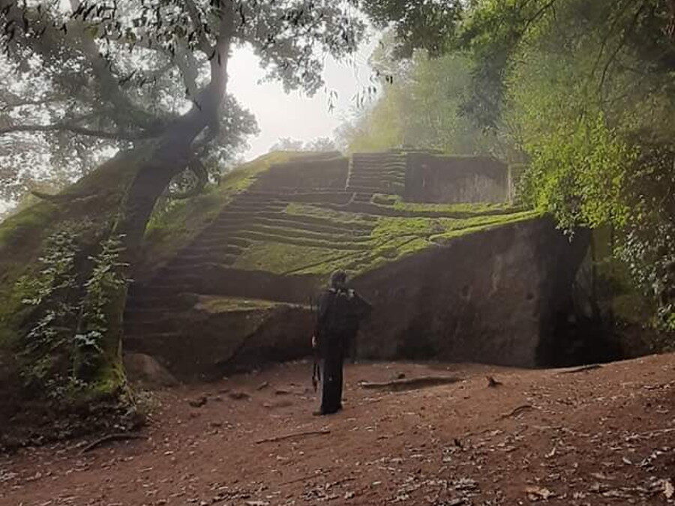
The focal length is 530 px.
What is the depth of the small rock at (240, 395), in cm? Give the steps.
Edges: (228, 396), (250, 396)
Actual size ≈ 35.7 cm
Size in pixels = 250 − 228 = 22 px
Depth = focal length × actual size ÷ size in pixels = 530 × 35.7 ÷ 22 = 860.0 cm
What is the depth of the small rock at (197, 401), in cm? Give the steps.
Edges: (190, 405), (207, 397)
Actual size ≈ 30.7 cm
Size in pixels = √((207 − 190)² + (405 − 397)²) = 19 px
Depth = focal length × actual size ÷ size in pixels = 530 × 30.7 ÷ 19 = 856.4 cm
